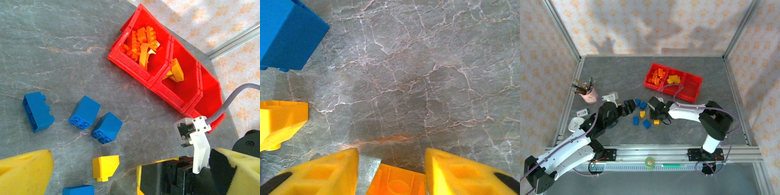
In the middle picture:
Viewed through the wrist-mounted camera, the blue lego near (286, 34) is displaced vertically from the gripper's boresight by 6.5 centimeters up.
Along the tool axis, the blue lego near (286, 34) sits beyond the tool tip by 2.1 centimeters.
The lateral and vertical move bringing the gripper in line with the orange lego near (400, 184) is 0.4 centimeters to the right and 0.9 centimeters down.
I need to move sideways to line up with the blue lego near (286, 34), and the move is 5.7 centimeters to the left.
